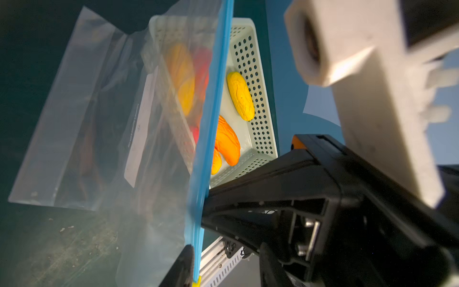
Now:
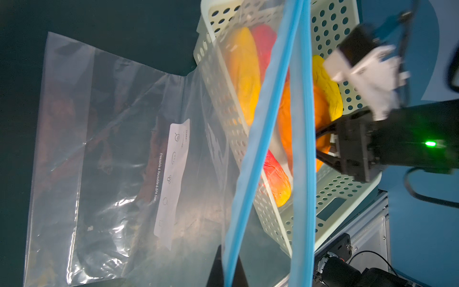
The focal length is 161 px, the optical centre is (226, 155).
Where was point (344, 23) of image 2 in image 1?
[252, 54]
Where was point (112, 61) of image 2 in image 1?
[65, 46]
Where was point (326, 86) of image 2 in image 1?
[242, 92]
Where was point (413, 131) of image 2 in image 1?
moved
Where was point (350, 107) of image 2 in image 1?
[258, 109]
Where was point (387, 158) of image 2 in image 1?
moved
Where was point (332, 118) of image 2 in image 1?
[247, 115]
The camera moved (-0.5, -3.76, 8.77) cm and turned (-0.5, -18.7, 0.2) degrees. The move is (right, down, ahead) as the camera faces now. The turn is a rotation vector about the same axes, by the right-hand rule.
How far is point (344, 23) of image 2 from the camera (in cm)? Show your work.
In image 1: (252, 54)
Lens distortion: small, but non-square pixels can throw off triangulation
Depth by eye ≈ 24.5 cm
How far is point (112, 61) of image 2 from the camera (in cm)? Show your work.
In image 1: (65, 46)
Lens distortion: small, but non-square pixels can throw off triangulation
Depth by eye ≈ 18.7 cm
